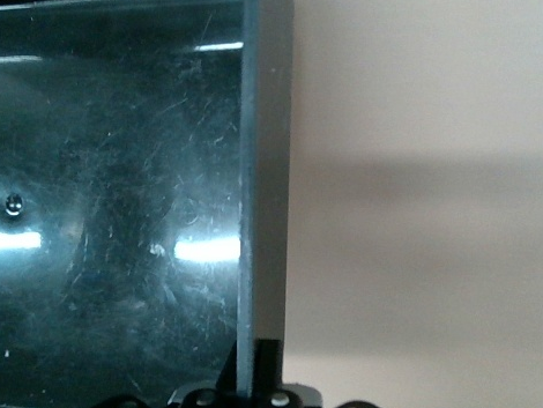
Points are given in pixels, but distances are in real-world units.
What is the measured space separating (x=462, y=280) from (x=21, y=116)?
1.015ft

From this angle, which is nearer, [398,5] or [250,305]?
[250,305]

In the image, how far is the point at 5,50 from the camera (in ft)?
0.820

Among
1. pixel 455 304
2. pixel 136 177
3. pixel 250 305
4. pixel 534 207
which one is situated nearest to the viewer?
pixel 250 305

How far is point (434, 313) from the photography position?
13.26 inches

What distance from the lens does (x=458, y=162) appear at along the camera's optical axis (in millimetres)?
306

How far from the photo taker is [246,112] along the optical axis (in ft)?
0.395

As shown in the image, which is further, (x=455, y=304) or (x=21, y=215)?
(x=455, y=304)

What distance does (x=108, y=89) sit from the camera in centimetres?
23.7

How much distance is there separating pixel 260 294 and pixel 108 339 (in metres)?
0.134

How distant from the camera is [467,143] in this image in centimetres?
30.2

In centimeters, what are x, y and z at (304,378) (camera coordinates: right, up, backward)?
(2.7, -14.0, -35.7)

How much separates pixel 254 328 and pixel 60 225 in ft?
0.518

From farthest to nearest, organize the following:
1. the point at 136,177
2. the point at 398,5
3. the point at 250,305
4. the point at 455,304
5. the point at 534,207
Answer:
1. the point at 455,304
2. the point at 534,207
3. the point at 398,5
4. the point at 136,177
5. the point at 250,305

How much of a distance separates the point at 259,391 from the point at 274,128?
84mm

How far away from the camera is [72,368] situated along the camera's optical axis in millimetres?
241

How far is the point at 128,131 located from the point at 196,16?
0.068 metres

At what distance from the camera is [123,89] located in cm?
23.6

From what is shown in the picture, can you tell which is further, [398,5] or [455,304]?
[455,304]

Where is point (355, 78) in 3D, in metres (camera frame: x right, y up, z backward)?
(0.056, 0.084, -0.296)

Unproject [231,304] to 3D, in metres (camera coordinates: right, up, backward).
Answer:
(-0.020, -0.050, -0.225)

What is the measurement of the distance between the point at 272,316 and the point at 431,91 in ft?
0.667

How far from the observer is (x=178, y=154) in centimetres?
23.2
